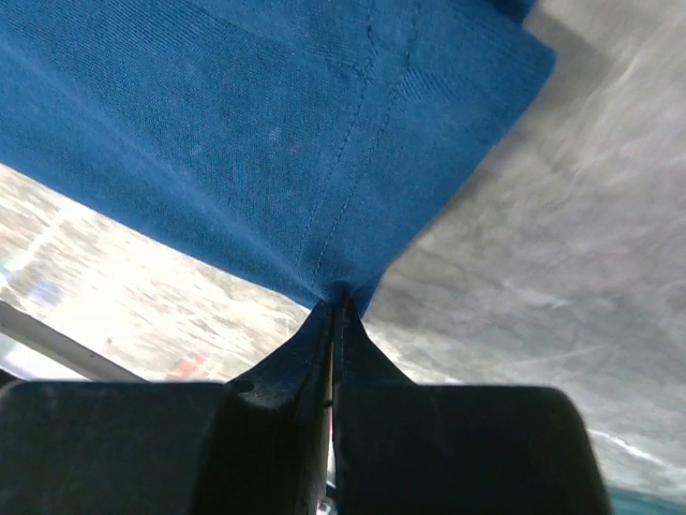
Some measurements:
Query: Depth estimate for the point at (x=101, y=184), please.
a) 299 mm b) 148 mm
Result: b) 148 mm
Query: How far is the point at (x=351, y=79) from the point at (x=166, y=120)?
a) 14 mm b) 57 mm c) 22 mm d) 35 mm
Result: b) 57 mm
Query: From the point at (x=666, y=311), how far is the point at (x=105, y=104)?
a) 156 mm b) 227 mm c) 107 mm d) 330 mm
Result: a) 156 mm
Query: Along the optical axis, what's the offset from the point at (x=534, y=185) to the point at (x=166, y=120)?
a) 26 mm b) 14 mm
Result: a) 26 mm
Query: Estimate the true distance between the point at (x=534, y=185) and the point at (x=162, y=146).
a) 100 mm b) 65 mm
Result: a) 100 mm
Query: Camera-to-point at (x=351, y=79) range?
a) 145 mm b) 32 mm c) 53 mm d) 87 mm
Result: d) 87 mm
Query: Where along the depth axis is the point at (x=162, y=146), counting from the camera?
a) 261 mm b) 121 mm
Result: b) 121 mm
